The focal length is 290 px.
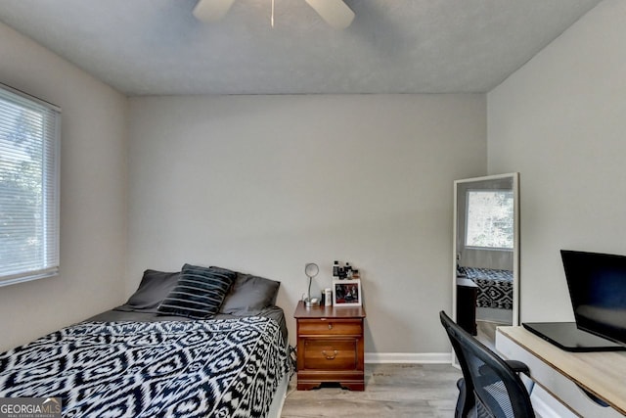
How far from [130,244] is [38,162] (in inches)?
43.8

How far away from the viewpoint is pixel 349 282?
269 cm

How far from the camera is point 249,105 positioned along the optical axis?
2.87 meters

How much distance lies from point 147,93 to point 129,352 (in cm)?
236

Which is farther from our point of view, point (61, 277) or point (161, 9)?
point (61, 277)

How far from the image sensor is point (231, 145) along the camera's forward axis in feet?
9.41

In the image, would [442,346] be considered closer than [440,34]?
No

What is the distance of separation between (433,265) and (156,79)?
3103mm

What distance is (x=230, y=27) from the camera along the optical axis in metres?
1.85

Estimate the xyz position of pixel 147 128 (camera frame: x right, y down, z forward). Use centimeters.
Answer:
(-168, -81, 291)

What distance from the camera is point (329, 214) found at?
284 centimetres

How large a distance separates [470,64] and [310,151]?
4.99 feet

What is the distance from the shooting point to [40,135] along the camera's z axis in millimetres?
2014

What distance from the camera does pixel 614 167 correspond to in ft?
5.19

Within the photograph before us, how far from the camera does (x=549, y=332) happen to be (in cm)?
158

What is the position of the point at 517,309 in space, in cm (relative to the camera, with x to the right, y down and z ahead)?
(163, 80, 228)

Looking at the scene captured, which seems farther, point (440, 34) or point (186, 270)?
point (186, 270)

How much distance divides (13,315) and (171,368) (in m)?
1.26

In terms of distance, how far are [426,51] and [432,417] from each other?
2.65 metres

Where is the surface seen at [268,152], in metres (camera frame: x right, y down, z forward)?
(-0.44, -0.57, 2.86)

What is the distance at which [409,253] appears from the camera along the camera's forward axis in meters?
2.82

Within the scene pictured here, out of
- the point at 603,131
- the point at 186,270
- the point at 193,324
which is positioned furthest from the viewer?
the point at 186,270

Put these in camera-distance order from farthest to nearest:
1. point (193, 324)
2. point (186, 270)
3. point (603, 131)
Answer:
point (186, 270) → point (193, 324) → point (603, 131)
